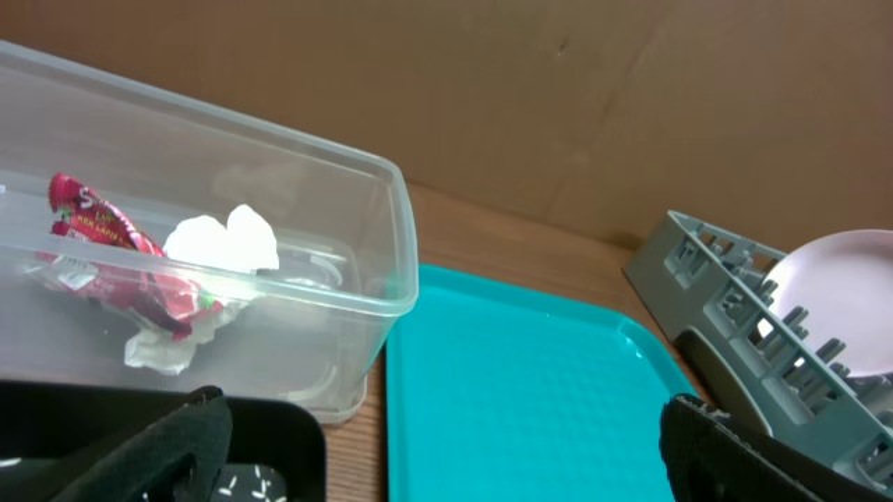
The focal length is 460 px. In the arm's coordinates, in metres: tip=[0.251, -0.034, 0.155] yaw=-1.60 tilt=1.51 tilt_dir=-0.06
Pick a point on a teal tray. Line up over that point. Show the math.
Teal tray: pixel (535, 381)
Going straight down, the gripper lands: below the picture
Error right in the picture ≈ 0.145 m
Error up in the picture ≈ 0.207 m
Picture right, in the arm's axes = (cos(yaw), sin(yaw)) = (cos(-1.60), sin(-1.60)) = (-0.029, -1.000)
Picture up, in the arm's axes = (-sin(yaw), cos(yaw)) = (1.000, -0.029)
Move = error right × picture right + error up × picture up = 0.145 × (-0.029, -1.000) + 0.207 × (1.000, -0.029) = (0.203, -0.151) m
Target = tip + move = (0.251, -0.034) + (0.203, -0.151) = (0.454, -0.185) m
Length of the move = √(0.203² + (-0.151)²) = 0.253 m
Lined up before moving (within 0.02 m)? 0.253 ≥ 0.02, so no
